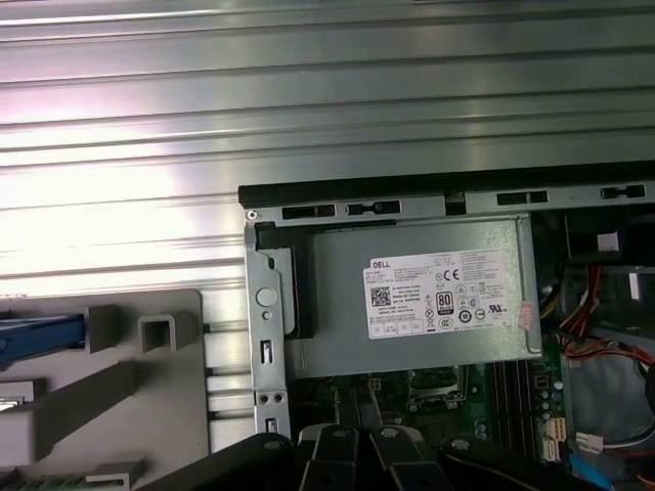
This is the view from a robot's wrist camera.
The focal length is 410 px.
(1) Where along the depth axis is pixel (420, 238), counting from the camera?
Options: 7.0 cm | 21.7 cm | 12.4 cm | 38.1 cm
Solution: 21.7 cm
(2) Find the distance between pixel (639, 172) and the grey fixture near (164, 429).
Options: 23.9 cm | 39.8 cm | 66.1 cm
Solution: 39.8 cm
(3) which is deeper pixel (300, 343) or the grey fixture near (164, 429)
Options: the grey fixture near (164, 429) | pixel (300, 343)
Solution: the grey fixture near (164, 429)
(4) Which sits further from the lens, pixel (184, 162) or pixel (639, 172)?
Options: pixel (639, 172) | pixel (184, 162)
Solution: pixel (184, 162)
(5) Is pixel (104, 378) out past 56 cm from the camera?
Options: Yes | No
Solution: No
(6) I'm wondering how far pixel (420, 238) is from pixel (300, 343).
Options: 16.2 cm | 8.4 cm
Solution: 8.4 cm
(7) Pixel (223, 92) — depth?
Options: 38.1 cm | 69.3 cm
Solution: 38.1 cm
